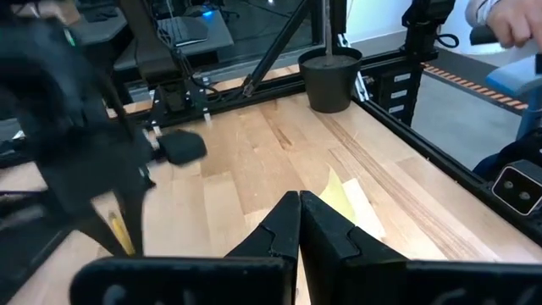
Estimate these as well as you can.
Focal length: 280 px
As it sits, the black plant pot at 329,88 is 9.5 cm tall.
